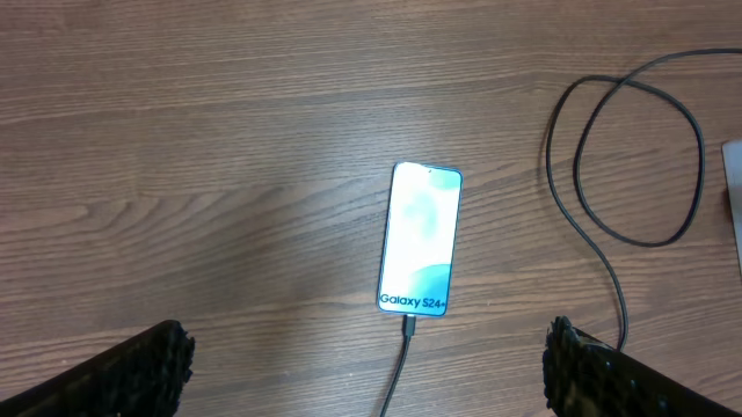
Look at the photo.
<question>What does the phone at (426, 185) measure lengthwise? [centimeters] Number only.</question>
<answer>15.7</answer>
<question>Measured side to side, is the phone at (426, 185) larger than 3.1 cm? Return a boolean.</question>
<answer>True</answer>
